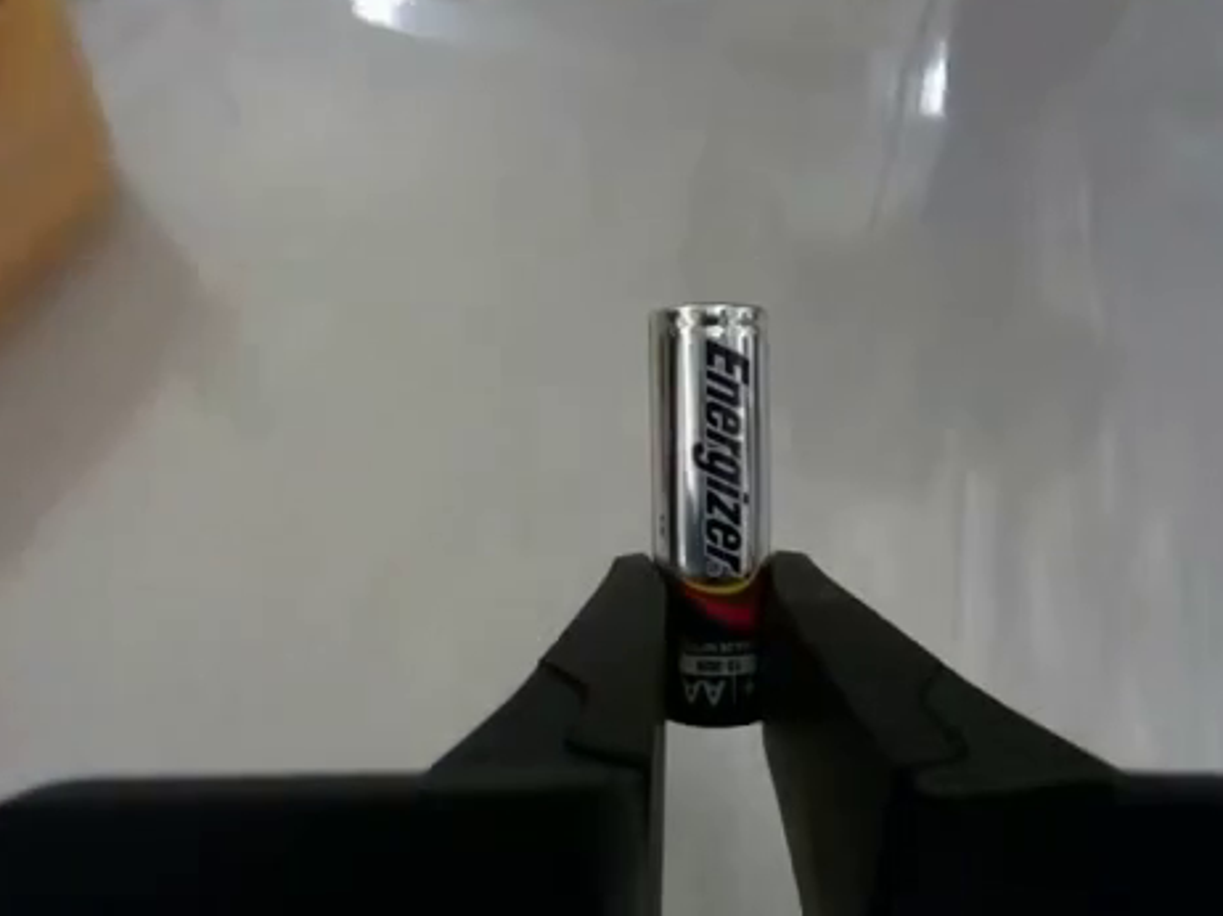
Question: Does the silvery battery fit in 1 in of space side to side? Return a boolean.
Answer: true

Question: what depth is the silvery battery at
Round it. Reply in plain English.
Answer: It's roughly 4 in from the lens.

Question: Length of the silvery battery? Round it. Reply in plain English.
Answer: 2 in end to end.

